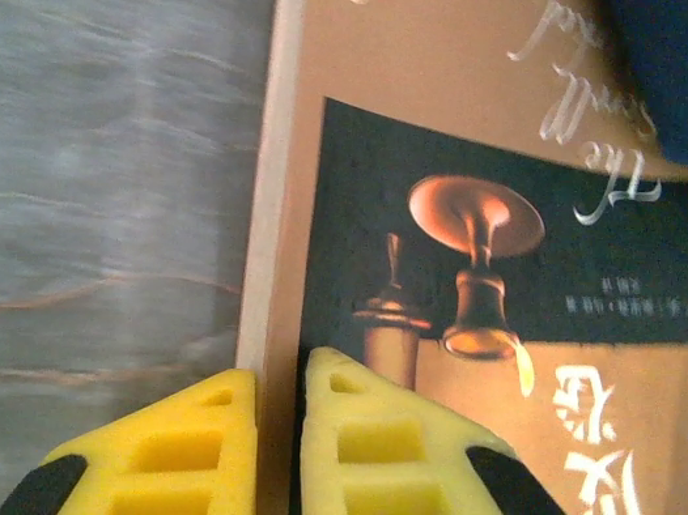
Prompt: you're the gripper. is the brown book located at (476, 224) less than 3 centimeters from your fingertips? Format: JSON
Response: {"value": false}

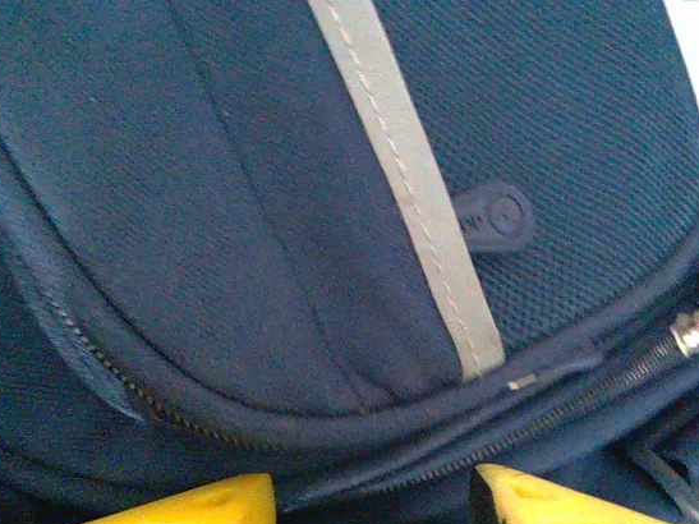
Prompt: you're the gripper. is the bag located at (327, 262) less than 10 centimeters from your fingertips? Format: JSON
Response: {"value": true}

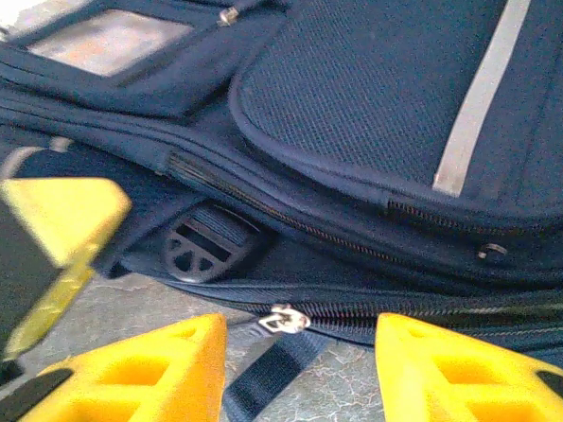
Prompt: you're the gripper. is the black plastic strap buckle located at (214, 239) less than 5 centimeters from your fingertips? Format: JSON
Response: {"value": false}

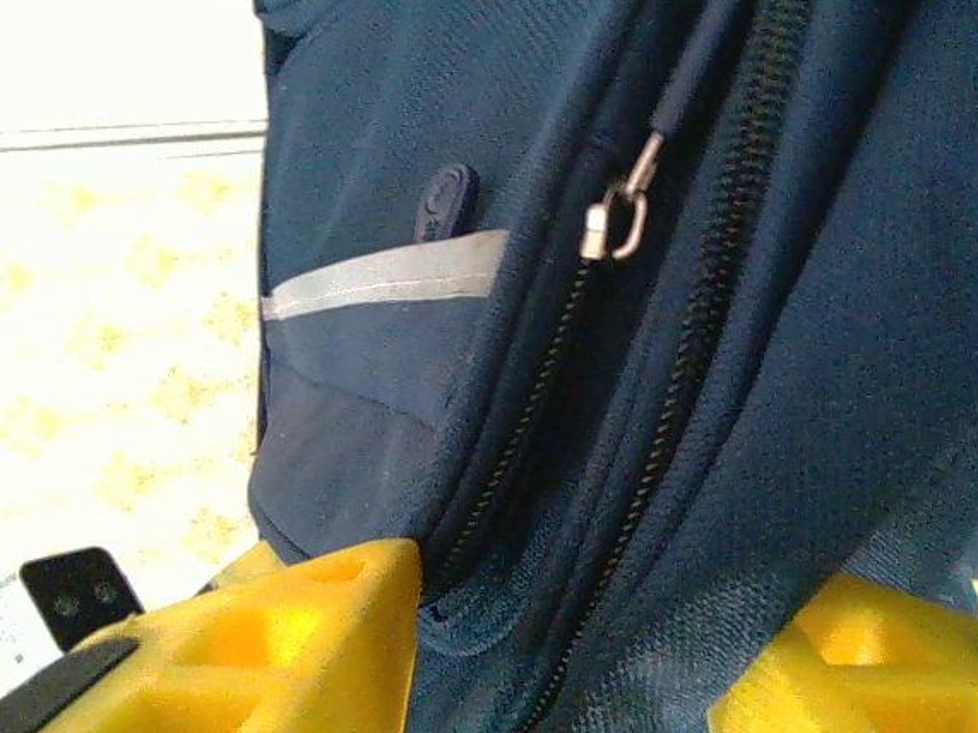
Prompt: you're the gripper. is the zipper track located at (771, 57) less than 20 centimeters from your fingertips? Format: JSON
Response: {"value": true}

